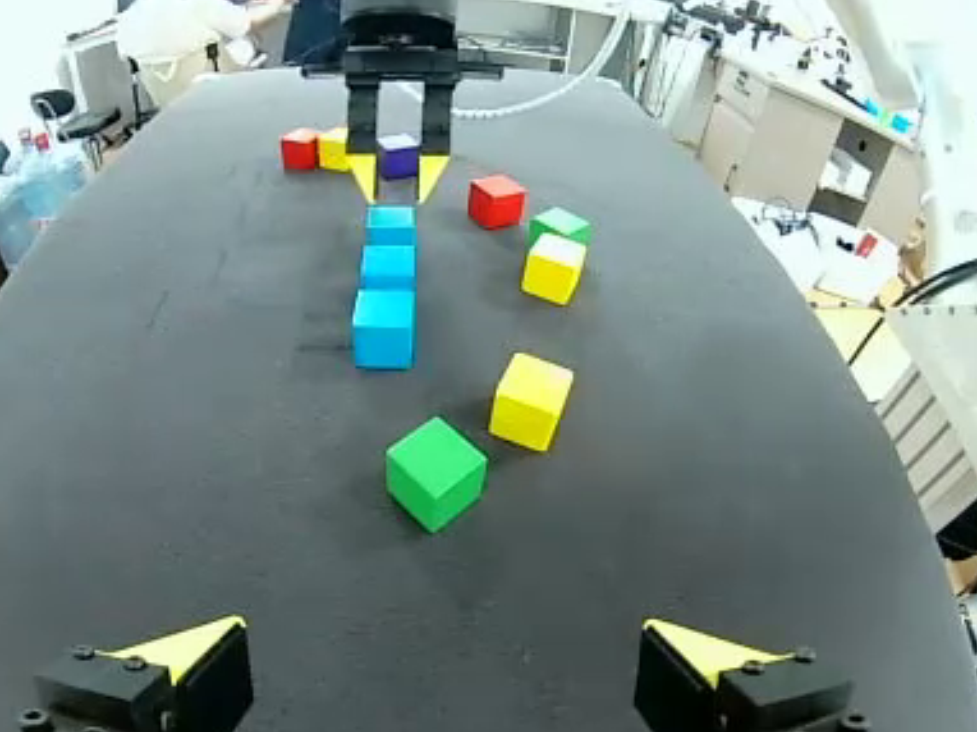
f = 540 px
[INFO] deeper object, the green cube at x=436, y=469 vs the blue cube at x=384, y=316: The blue cube.
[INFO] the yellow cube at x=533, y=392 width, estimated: 31 mm.
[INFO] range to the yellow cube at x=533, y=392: 246 mm.
